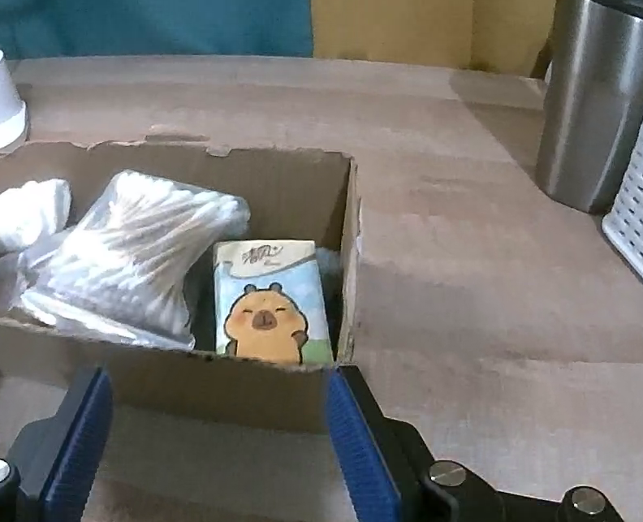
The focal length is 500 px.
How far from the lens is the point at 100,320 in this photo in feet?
0.607

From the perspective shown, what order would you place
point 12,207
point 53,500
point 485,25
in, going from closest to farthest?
point 53,500
point 12,207
point 485,25

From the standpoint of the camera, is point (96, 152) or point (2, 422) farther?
point (96, 152)

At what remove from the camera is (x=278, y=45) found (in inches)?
19.29

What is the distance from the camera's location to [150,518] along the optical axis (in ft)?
0.595

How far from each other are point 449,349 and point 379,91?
0.281 metres

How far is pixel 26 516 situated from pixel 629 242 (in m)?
0.350

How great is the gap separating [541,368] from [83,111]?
1.389ft

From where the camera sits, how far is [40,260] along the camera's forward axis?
0.723 ft

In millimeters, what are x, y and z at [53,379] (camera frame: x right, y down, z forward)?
(-127, 59, 211)

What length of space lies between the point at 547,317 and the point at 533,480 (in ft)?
0.325

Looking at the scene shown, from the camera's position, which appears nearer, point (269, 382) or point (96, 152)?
point (269, 382)

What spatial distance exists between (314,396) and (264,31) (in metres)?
0.414

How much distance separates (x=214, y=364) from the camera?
0.560 ft

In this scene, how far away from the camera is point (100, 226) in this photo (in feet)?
0.665

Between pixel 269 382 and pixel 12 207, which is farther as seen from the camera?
pixel 12 207

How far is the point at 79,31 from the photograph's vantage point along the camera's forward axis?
1.561 feet

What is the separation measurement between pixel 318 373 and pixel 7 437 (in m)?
0.157

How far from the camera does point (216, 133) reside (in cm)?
38.5

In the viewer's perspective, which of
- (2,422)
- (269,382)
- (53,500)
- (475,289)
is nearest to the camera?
(53,500)

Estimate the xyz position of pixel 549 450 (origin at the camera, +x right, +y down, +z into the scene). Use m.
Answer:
(0.114, 0.090, 0.212)

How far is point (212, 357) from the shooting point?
6.59 inches

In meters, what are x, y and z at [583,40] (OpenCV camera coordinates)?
(0.171, -0.133, 0.261)
